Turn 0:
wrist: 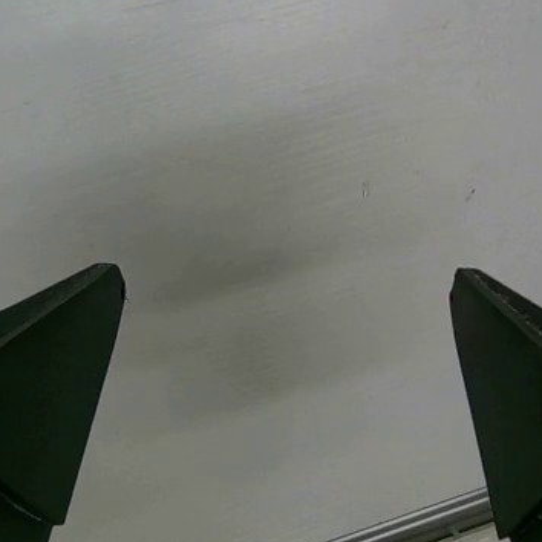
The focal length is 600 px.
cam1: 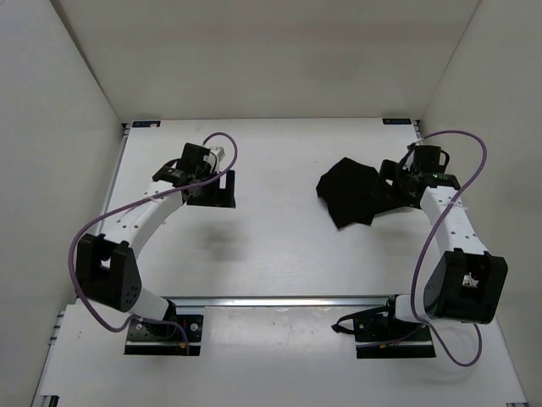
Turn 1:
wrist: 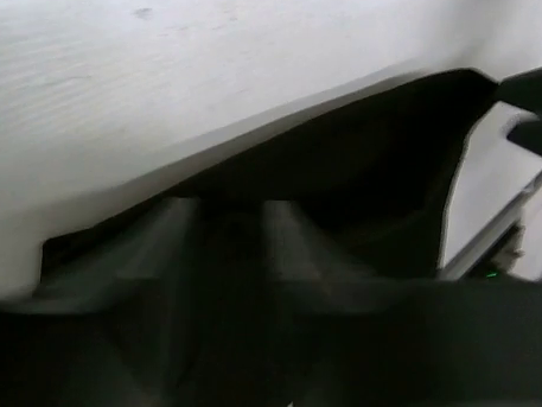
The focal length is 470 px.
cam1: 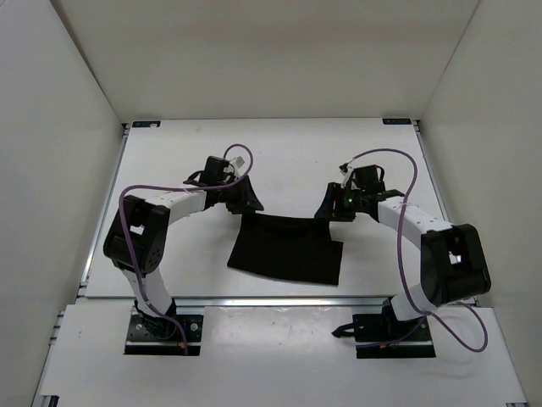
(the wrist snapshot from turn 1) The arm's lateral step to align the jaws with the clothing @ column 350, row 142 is 6cm to the right.
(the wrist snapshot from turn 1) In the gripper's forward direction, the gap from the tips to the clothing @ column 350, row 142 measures 9cm.
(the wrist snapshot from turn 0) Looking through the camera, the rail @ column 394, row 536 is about 35cm away.
